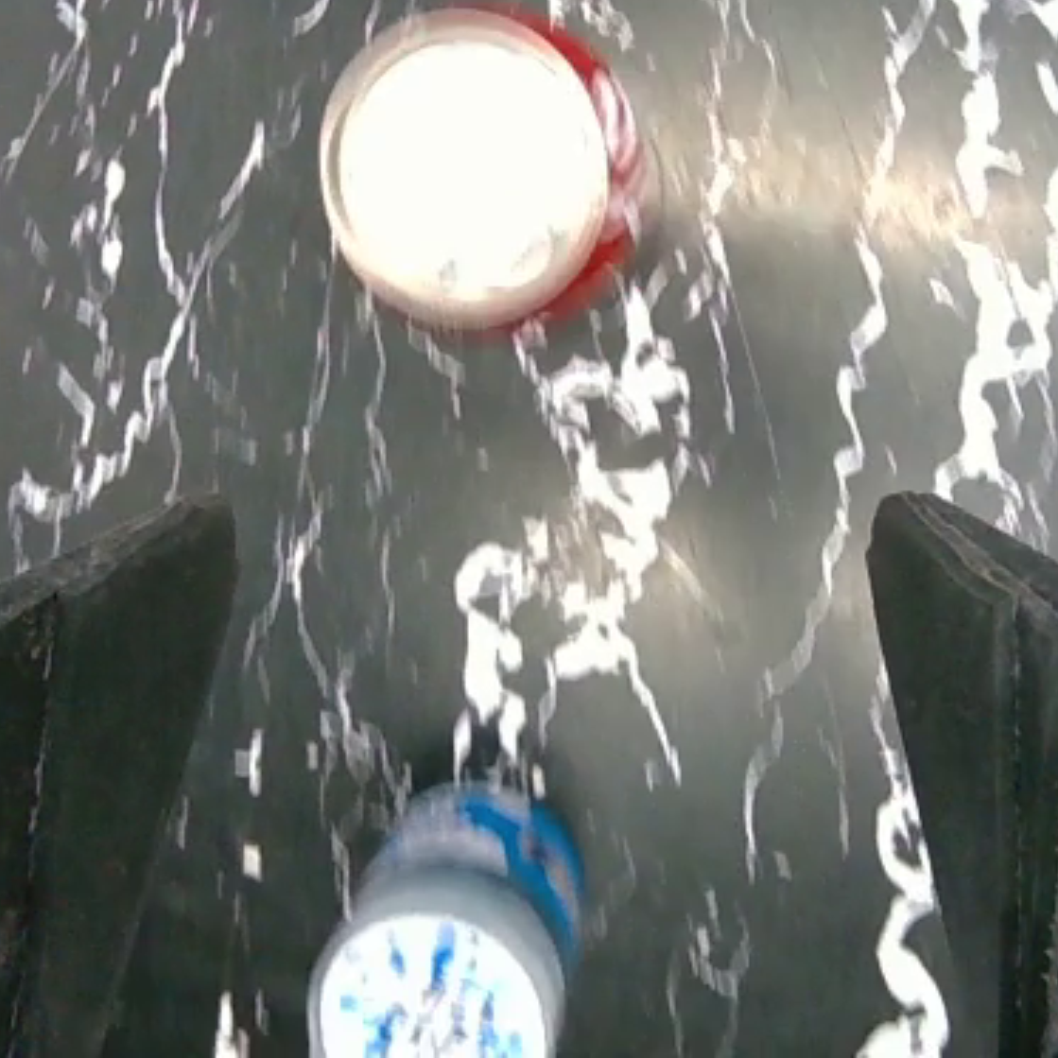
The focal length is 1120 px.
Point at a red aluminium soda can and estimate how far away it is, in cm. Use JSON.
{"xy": [489, 185], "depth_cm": 20.7}
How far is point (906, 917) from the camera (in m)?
0.341
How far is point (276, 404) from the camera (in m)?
0.334
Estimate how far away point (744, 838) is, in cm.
34.1
